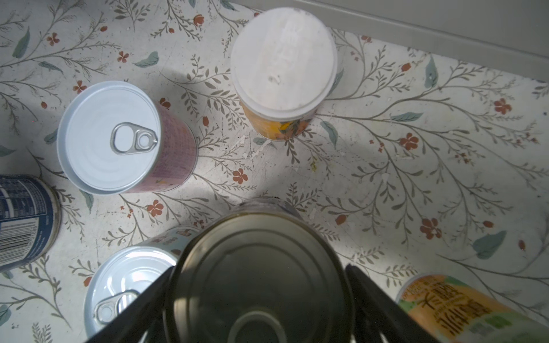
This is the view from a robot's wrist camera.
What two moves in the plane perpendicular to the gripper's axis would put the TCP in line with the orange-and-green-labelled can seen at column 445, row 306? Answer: The in-plane displacement from the gripper axis to the orange-and-green-labelled can seen at column 445, row 306 amounts to 0.128 m right and 0.055 m down.
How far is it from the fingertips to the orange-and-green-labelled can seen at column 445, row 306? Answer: It measures 0.141 m.
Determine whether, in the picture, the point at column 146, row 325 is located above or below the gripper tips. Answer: In the picture, the point at column 146, row 325 is below the gripper tips.
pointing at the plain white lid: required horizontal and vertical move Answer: 0.013 m right and 0.088 m up in the tool frame.
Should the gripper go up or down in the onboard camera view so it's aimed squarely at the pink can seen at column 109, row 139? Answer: Up, toward the pink can seen at column 109, row 139.
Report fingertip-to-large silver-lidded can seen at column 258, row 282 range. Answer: Around 0.025 m, I'd say.
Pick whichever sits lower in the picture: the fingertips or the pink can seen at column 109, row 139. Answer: The fingertips are lower in the picture.
